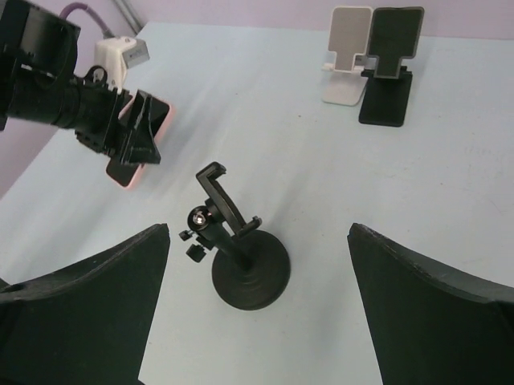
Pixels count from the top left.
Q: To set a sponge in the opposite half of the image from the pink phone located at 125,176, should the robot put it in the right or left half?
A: Right
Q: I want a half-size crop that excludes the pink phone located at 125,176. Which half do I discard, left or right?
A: Left
